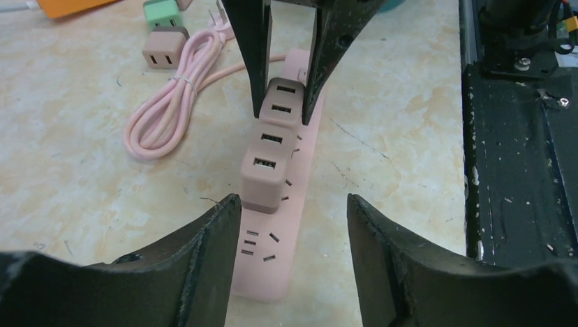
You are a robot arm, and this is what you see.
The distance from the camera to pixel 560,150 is 0.25 m.
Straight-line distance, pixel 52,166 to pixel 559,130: 0.46 m.
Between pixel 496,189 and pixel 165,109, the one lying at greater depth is pixel 165,109.
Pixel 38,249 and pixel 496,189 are 0.36 m apart.
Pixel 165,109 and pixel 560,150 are 0.35 m apart.
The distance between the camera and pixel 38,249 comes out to 0.23 m.
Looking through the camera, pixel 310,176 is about 0.25 m away.
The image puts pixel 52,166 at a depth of 0.28 m.
